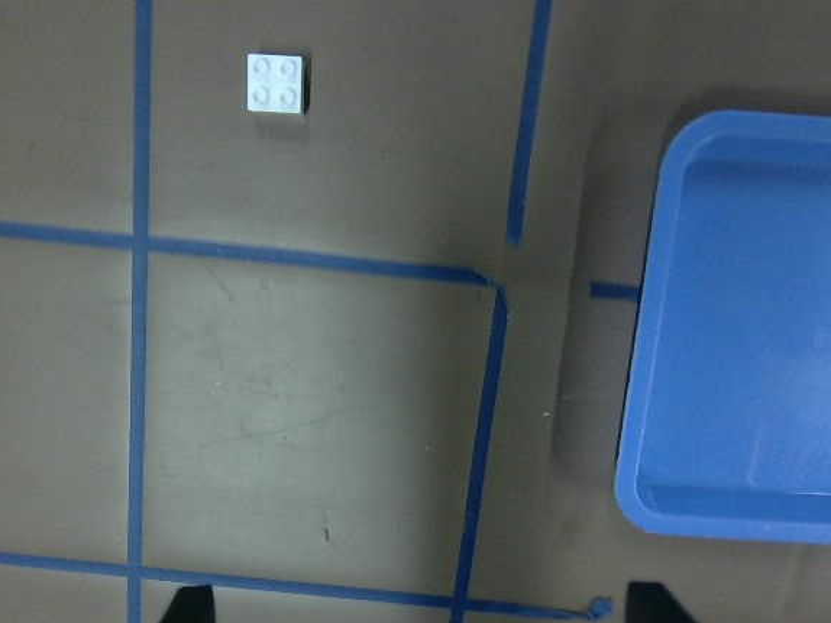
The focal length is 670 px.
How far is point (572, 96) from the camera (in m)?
0.418
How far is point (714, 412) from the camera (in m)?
0.462
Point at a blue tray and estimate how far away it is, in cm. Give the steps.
Location: (726, 426)
Opposite edges: (723, 112), (723, 536)
Apparent span = 536 - 112 = 424 px
Physical span ≈ 27.4 cm
Depth = focal length * physical span / apparent span = 670 * 27.4 / 424 = 43.3 cm
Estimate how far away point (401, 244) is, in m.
0.441
